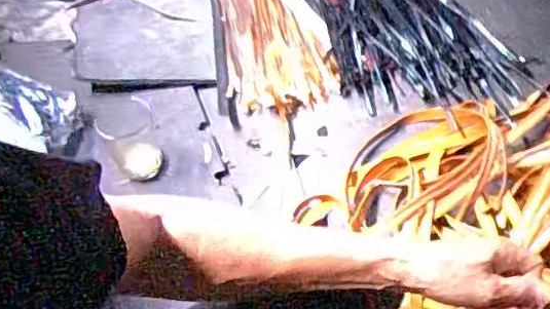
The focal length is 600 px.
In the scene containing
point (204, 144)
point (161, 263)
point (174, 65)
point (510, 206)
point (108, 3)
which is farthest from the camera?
point (108, 3)

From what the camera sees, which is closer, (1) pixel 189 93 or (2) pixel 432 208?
(2) pixel 432 208

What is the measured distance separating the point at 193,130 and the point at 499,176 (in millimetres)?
419

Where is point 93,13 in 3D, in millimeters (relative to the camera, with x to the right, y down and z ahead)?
(-303, -238, 1050)

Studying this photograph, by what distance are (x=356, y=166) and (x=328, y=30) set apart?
0.852 feet

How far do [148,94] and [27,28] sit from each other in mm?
286

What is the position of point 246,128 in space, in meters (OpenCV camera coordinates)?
(-0.039, -0.037, 0.868)

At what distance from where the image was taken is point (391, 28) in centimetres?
90.1

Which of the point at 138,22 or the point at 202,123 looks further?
the point at 138,22

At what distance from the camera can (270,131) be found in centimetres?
86.1

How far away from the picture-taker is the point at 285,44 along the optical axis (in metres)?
0.973

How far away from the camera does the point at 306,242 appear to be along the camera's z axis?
505 mm

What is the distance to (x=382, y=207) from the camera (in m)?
0.744

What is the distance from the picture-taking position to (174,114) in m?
0.878

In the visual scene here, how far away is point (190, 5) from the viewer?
106.6 cm

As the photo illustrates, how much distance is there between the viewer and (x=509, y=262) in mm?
508

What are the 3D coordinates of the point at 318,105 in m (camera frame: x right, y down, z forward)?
(0.064, -0.072, 0.875)

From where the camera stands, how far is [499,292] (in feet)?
1.626

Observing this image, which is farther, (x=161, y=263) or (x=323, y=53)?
(x=323, y=53)

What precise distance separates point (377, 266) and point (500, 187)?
292 millimetres

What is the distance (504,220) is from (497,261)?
19.1 centimetres

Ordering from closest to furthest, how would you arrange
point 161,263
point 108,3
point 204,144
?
point 161,263 < point 204,144 < point 108,3

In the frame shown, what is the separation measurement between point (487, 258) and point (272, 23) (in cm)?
64.2
